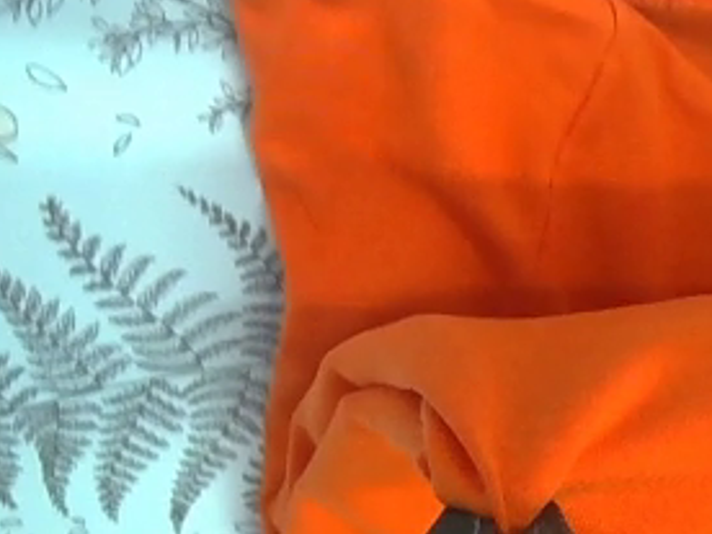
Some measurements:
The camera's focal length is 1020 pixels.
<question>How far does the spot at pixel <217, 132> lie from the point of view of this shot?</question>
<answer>approximately 24.0 cm</answer>
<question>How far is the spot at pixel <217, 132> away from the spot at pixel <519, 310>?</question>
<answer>approximately 8.5 cm</answer>
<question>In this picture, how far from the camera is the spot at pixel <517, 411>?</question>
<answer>approximately 14.9 cm</answer>
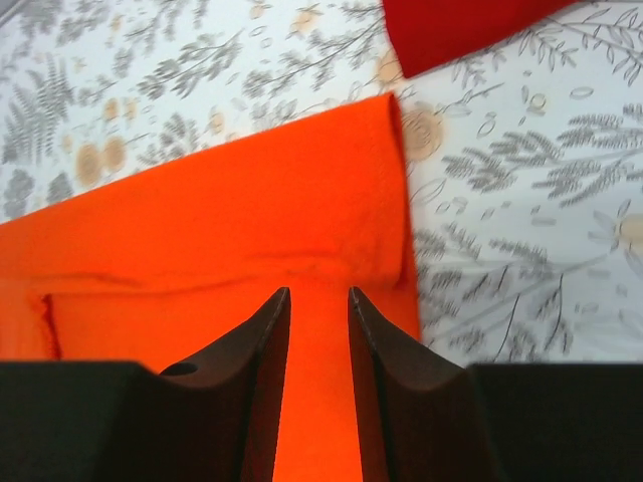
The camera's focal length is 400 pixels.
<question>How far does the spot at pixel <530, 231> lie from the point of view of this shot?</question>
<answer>approximately 17.9 cm</answer>
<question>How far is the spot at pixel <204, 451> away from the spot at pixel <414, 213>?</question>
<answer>approximately 17.0 cm</answer>
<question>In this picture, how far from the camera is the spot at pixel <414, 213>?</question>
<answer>approximately 20.6 cm</answer>
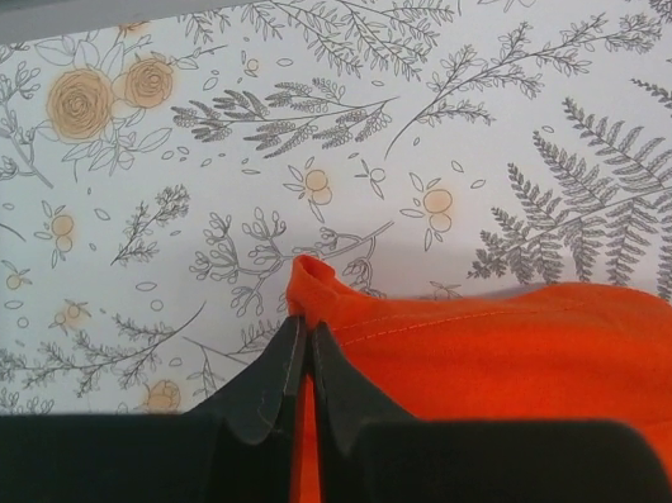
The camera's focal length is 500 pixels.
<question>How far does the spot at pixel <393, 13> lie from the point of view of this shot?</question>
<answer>approximately 24.0 cm</answer>
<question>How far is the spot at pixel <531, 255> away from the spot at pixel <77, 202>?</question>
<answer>approximately 22.7 cm</answer>
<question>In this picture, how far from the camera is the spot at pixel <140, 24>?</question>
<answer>approximately 25.7 cm</answer>
